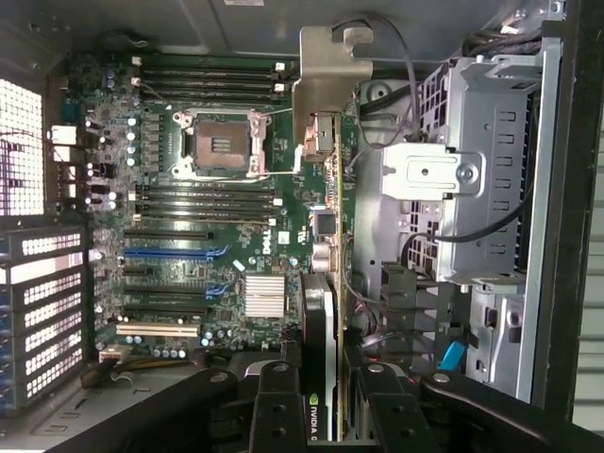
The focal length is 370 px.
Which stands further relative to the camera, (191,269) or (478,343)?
(191,269)

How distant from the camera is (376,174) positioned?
1.331 ft

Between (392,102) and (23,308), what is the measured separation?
40.0 centimetres

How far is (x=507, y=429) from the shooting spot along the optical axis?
0.082m

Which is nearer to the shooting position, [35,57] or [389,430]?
[389,430]

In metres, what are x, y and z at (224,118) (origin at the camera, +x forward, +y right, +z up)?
(0.389, -0.081, 0.118)

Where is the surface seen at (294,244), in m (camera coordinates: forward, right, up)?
(0.401, -0.007, -0.015)

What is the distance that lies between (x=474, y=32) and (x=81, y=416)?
466 millimetres

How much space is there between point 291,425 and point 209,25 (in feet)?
1.107

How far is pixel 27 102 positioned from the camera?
0.332 m

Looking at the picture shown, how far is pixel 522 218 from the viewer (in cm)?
32.4

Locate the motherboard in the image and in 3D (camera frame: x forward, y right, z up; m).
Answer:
(189, 236), at (0.392, -0.118, -0.006)

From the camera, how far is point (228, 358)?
381mm

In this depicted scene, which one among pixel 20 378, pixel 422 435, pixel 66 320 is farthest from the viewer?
pixel 66 320

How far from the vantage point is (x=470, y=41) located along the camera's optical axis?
0.323m

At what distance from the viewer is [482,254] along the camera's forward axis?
324 mm

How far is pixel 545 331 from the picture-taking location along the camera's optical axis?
259 millimetres

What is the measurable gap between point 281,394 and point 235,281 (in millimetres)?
320
